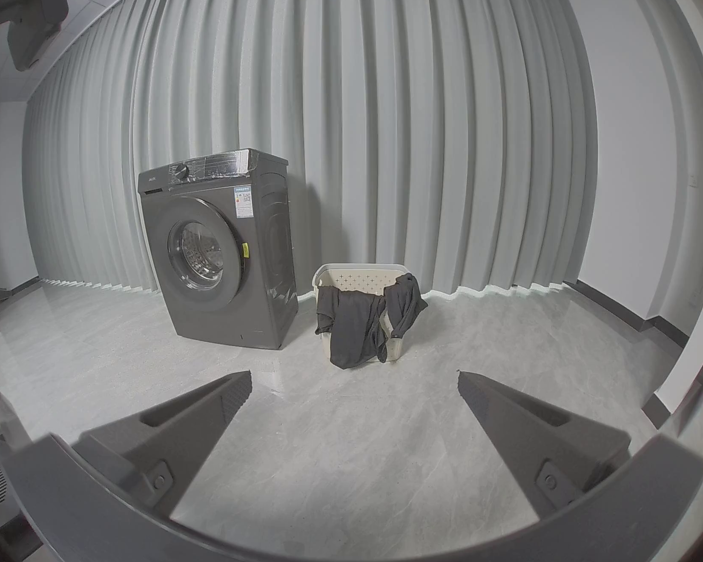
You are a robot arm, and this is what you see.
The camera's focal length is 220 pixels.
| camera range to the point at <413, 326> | 113 centimeters |
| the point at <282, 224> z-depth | 98 centimeters |
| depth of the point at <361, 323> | 76 centimeters |
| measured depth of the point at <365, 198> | 115 centimeters |
